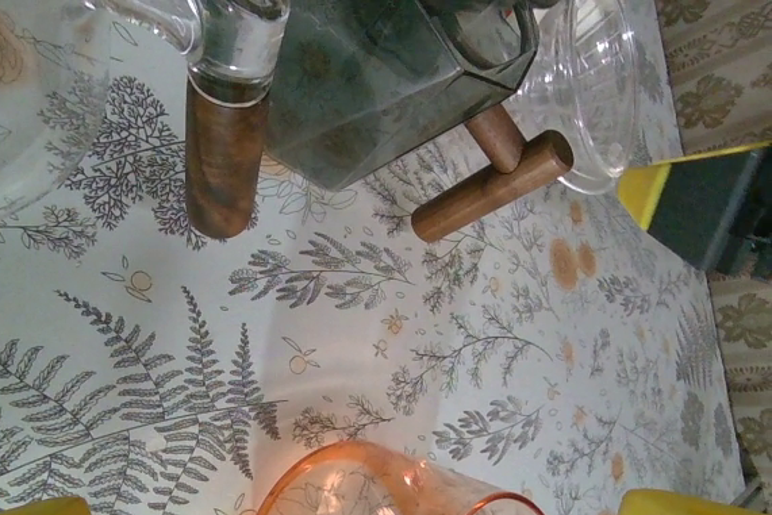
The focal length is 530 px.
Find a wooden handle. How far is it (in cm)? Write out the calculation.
Pixel: (488, 189)
Opposite edges: (416, 234), (568, 144)
Apparent size = √((568 − 416)² + (234 − 144)²) = 177 px
True size ≈ 8.0 cm
Depth = focal length × true size ÷ apparent size = 530 × 8.0 ÷ 177 = 24.0 cm
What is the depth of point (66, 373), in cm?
17.0
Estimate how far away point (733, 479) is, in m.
0.579
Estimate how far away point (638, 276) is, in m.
0.488
